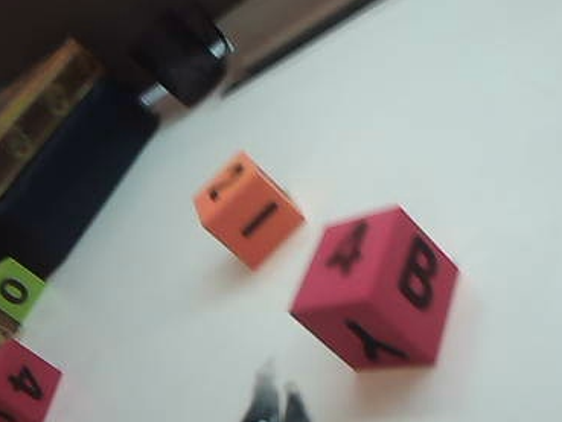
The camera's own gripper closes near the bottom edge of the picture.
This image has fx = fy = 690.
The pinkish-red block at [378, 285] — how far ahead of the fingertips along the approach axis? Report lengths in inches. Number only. 6.2
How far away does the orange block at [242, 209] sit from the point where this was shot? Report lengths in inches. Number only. 18.0
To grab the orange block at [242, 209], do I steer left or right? left
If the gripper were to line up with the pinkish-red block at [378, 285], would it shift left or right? right
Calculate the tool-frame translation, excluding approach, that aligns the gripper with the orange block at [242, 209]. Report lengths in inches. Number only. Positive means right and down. -2.6, 7.8
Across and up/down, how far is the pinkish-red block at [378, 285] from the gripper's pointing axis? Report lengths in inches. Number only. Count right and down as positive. 0.8, 4.9
